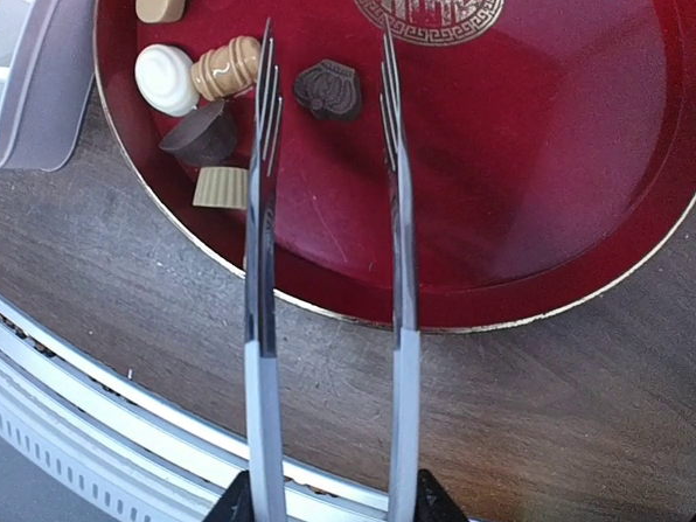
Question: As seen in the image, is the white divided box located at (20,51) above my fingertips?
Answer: yep

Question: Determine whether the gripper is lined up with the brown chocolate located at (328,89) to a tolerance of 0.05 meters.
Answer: nope

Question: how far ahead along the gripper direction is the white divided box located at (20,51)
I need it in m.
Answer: ~0.079 meters

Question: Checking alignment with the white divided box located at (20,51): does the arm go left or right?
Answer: left

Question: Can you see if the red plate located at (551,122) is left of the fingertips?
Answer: nope

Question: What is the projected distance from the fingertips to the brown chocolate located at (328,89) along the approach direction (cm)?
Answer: ~9.5 centimeters

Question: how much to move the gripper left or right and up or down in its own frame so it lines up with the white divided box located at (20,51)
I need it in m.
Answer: left 0.132 meters, up 0.128 meters

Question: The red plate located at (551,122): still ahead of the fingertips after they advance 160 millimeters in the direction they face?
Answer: nope

